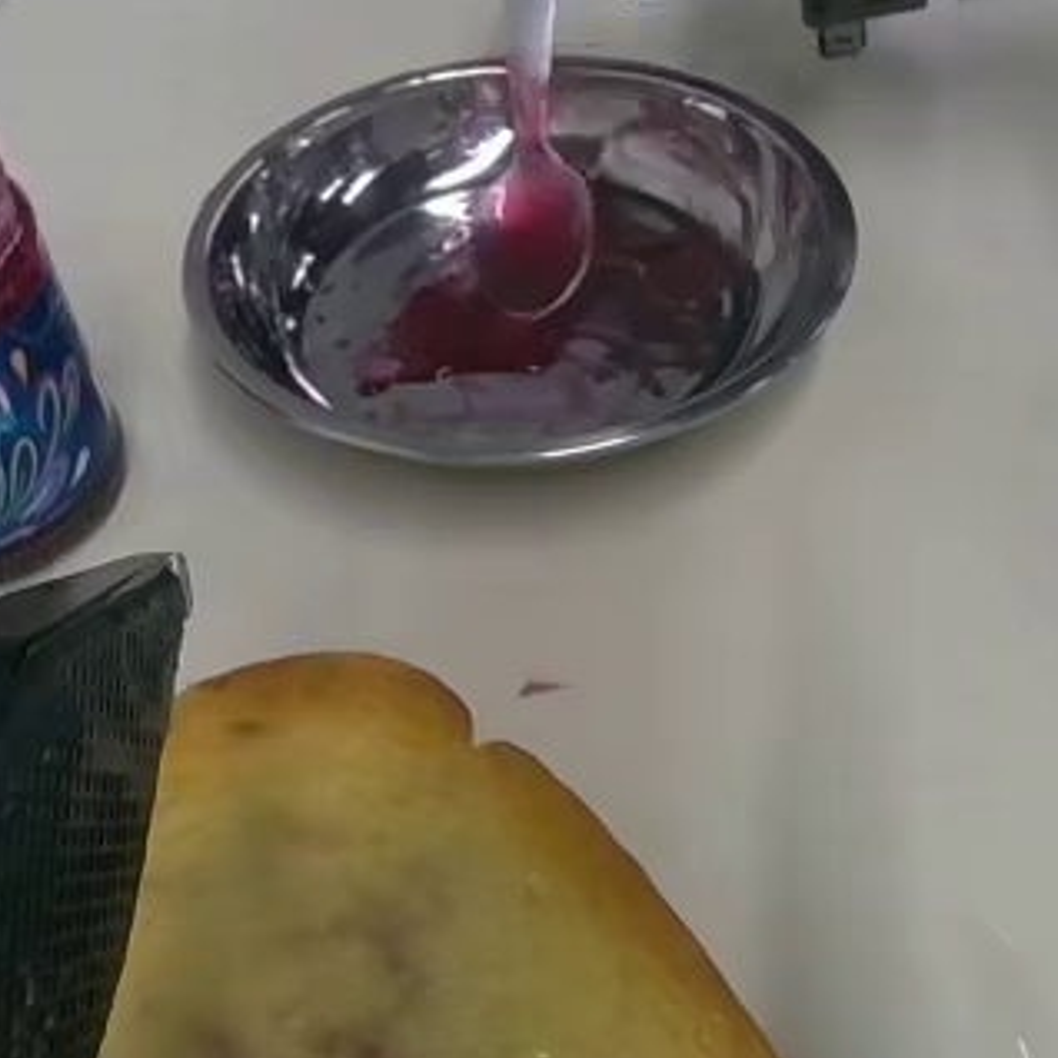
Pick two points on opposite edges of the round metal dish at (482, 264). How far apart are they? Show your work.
True span ≈ 13.6 cm
Edge pixels: (184, 274), (852, 253)
Apparent span = sqrt((852 - 184)^2 + (274 - 253)^2) = 668 px
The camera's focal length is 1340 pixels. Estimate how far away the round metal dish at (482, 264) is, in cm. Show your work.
Distance = focal length * true span / apparent span = 1340 * 13.6 / 668 = 27.3 cm
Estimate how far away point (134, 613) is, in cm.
9.1
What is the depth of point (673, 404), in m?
0.243
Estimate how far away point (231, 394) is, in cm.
28.2
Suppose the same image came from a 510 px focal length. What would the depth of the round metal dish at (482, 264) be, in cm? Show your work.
Distance = focal length * true span / apparent span = 510 * 13.6 / 668 = 10.4 cm
